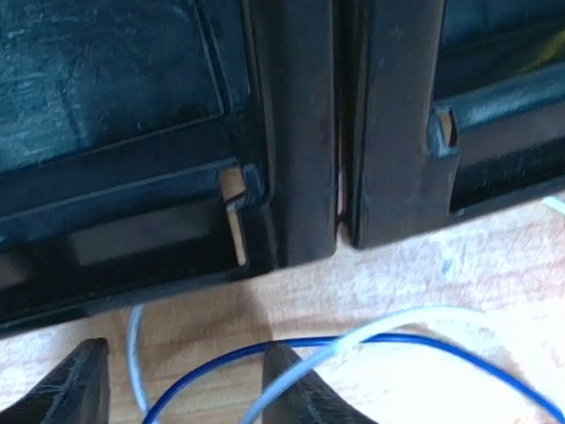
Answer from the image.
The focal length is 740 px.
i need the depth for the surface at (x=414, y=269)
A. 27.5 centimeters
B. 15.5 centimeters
B
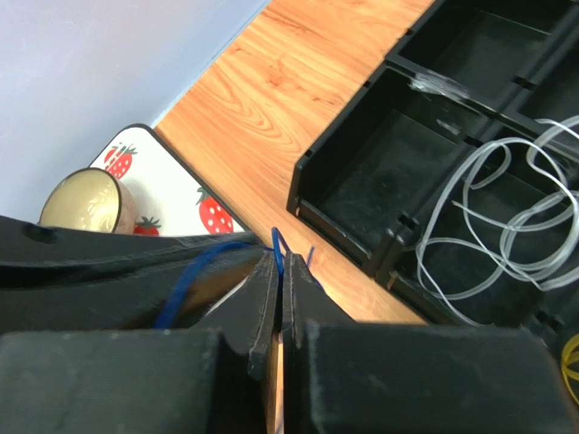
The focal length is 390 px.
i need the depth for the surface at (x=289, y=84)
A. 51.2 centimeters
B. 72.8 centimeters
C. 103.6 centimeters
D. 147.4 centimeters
A
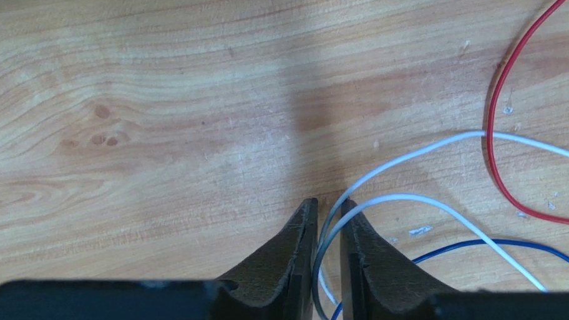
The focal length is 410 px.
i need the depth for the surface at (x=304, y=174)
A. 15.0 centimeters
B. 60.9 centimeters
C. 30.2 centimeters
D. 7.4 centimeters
A
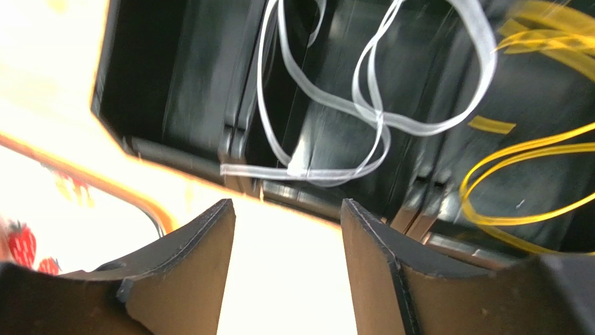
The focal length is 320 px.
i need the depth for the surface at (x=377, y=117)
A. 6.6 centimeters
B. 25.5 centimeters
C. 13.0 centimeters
B
